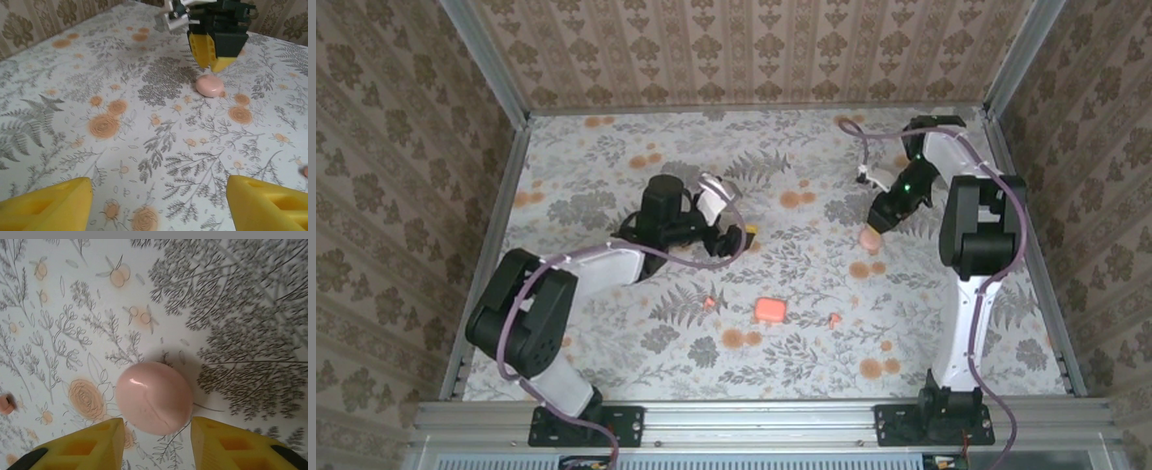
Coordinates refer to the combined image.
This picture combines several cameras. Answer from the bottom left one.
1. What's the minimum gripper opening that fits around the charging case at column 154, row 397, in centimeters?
4.6 cm
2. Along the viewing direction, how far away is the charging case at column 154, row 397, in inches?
3.9 in
